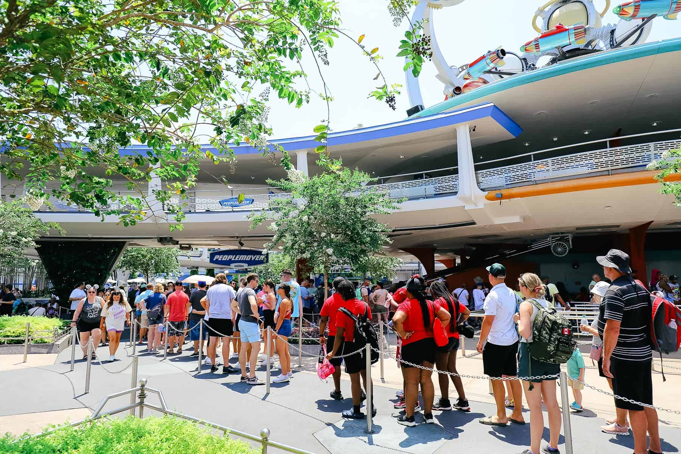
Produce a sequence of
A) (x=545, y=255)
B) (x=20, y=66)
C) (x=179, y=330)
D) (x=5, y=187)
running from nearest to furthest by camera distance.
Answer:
(x=20, y=66), (x=179, y=330), (x=5, y=187), (x=545, y=255)

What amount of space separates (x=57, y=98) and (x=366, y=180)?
9945 millimetres

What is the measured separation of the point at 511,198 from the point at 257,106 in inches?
475

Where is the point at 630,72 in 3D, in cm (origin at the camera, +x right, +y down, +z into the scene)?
(961, -512, 1441)

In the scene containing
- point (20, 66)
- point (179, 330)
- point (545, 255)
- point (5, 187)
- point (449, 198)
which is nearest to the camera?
point (20, 66)

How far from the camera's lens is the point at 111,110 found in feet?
15.9

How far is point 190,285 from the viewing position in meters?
24.0

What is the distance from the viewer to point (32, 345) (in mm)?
11234

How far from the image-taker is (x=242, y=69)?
517 centimetres

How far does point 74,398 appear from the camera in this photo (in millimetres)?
6641

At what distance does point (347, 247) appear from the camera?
12.5 m

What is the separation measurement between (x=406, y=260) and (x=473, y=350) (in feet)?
200

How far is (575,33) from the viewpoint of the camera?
16.7m

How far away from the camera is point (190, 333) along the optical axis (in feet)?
38.8

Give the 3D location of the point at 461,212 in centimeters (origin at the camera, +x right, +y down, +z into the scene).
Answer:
(465, -57, 1667)

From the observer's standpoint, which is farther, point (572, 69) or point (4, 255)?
point (4, 255)

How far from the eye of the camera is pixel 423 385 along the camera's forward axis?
17.1 ft

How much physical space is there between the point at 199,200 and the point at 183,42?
1582 cm

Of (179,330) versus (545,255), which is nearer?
(179,330)

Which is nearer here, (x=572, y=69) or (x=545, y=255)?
(x=572, y=69)

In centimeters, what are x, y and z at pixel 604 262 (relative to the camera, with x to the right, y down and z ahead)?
(261, 35, 429)

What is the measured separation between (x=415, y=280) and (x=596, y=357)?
8.23ft

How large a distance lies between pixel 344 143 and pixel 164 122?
14080 millimetres
